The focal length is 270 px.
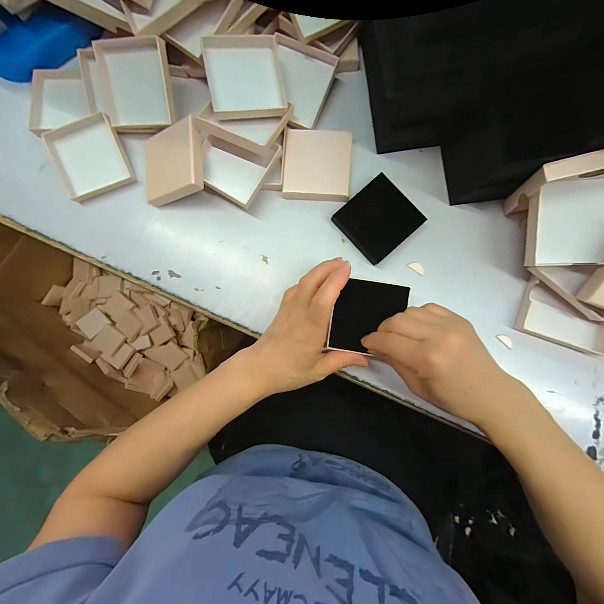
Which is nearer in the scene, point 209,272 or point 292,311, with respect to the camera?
point 292,311

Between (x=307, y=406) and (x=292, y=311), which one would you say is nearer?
(x=292, y=311)

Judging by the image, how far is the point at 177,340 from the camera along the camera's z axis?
95.7 centimetres

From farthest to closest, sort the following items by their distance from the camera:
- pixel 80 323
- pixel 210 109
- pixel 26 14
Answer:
1. pixel 80 323
2. pixel 26 14
3. pixel 210 109

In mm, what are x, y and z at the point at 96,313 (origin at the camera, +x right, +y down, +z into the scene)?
(-692, 38, 909)

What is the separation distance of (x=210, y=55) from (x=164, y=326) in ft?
2.720

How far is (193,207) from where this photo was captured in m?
0.322

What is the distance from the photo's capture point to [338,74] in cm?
31.1

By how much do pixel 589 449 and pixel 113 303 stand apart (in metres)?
1.182

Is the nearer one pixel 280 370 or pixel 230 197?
pixel 280 370

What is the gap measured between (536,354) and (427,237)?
0.550 ft

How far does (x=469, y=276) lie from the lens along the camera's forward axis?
0.299m

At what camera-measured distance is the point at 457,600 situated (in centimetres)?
16.9

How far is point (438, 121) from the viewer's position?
0.275 meters

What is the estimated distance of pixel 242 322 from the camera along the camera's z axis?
1.000 ft

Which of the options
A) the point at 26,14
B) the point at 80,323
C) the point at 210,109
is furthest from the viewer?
the point at 80,323

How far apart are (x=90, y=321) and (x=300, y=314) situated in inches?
37.94

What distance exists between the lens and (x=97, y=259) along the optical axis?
0.316 m

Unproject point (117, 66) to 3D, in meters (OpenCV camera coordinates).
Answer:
(-0.201, -0.257, 0.294)

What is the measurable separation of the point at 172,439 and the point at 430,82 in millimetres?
411

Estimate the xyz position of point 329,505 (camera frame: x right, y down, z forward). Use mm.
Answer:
(20, 149, 198)

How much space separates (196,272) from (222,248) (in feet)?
0.134

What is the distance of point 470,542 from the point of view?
2.443 ft
